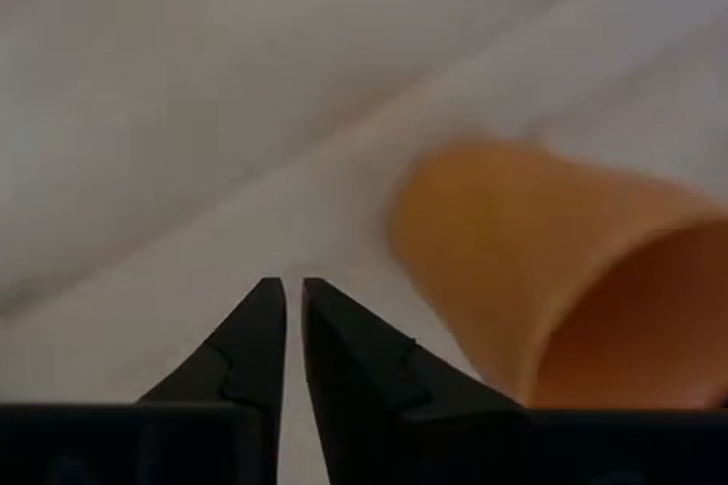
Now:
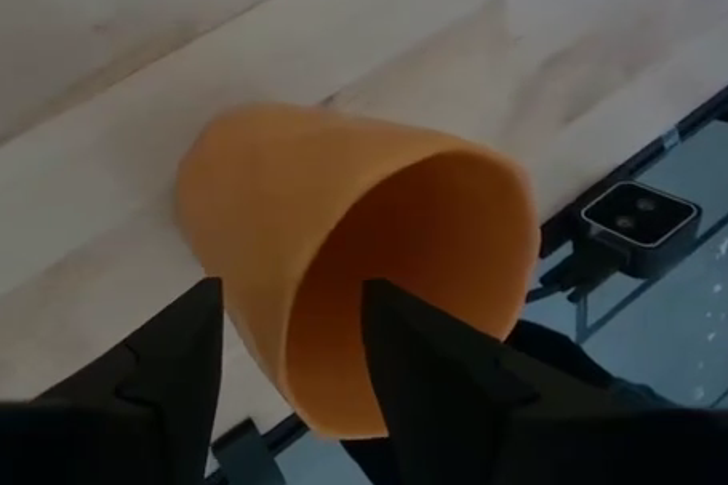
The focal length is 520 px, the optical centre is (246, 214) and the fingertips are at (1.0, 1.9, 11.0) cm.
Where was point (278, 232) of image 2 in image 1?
[522, 284]
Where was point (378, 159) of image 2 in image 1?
[626, 220]
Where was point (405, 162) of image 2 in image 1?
[654, 225]
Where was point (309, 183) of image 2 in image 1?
[552, 241]
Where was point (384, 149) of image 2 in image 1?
[631, 209]
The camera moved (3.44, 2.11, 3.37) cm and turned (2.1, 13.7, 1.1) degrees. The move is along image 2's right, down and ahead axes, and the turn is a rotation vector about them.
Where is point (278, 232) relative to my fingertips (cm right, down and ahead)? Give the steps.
Same point in image 1: (522, 284)
Lens distortion: small
With the camera's turn undone = (522, 284) rotated by (-2.1, -13.7, -1.1) degrees = (380, 293)
Parallax in x = 380 − 278 = 102 px
Pixels from centre = 380 − 246 = 134 px
Depth = (focal length × move right − pixels from centre × move ahead) / parallax = (520 × 3.44 − 134 × 3.37) / 102 = (1788.8 − 451.58) / 102 = 1337.22 / 102 = 13.1 cm
Right of the camera = (x − centre x) × depth / focal length = (278 − 246) × 13.1 / 520 = 0.8 cm
Down from the camera = (y − centre y) × depth / focal length = (232 − 214) × 13.1 / 520 = 0.5 cm
Offset = (right, down, depth) − fingertips = (0.8, 0.5, 13.1) − (1.0, 1.9, 11.0) = (-0.2, -1.4, 2.1) cm
Would the fingertips close on that exact spot? no
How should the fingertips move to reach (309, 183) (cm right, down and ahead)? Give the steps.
Same point in image 1: (552, 241)
Lens distortion: small
With the camera's turn undone = (552, 241) rotated by (-2.1, -13.7, -1.1) degrees = (404, 252)
Parallax in x = 404 − 309 = 95 px
Pixels from centre = 404 − 246 = 158 px
Depth = (focal length × move right − pixels from centre × move ahead) / parallax = (520 × 3.44 − 158 × 3.37) / 95 = (1788.8 − 532.46) / 95 = 1256.34 / 95 = 13.2 cm
Right of the camera = (x − centre x) × depth / focal length = (309 − 246) × 13.2 / 520 = 1.6 cm
Down from the camera = (y − centre y) × depth / focal length = (183 − 214) × 13.2 / 520 = -0.8 cm
Offset = (right, down, depth) − fingertips = (1.6, -0.8, 13.2) − (1.0, 1.9, 11.0) = (0.6, -2.7, 2.2) cm
Would the fingertips close on that exact spot? no
